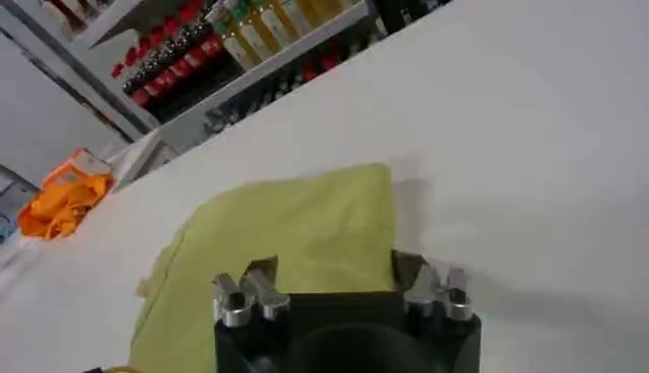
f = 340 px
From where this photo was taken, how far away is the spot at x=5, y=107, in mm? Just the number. 1935
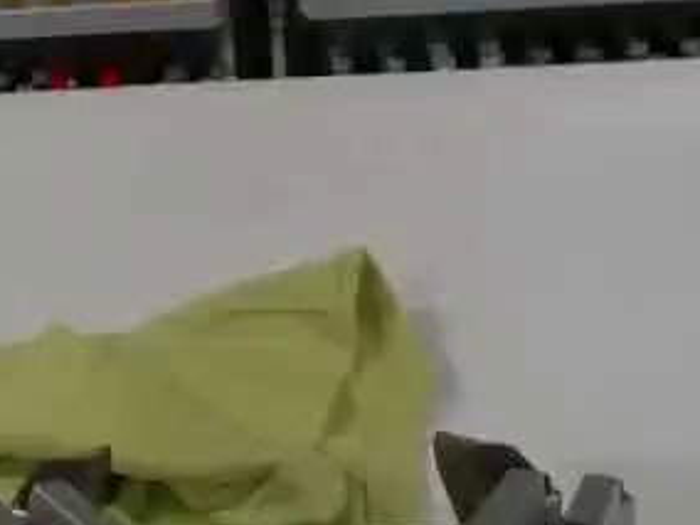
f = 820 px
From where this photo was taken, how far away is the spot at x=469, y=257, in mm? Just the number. 415
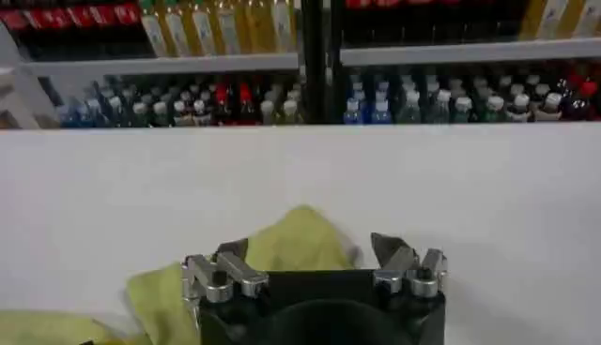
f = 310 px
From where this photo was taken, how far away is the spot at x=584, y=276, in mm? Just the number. 201
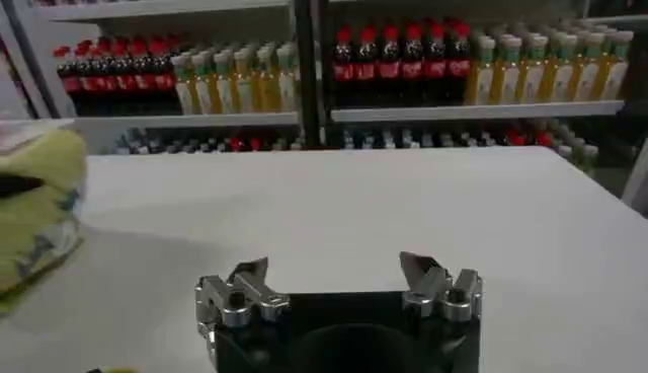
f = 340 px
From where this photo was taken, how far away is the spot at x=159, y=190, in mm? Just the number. 543
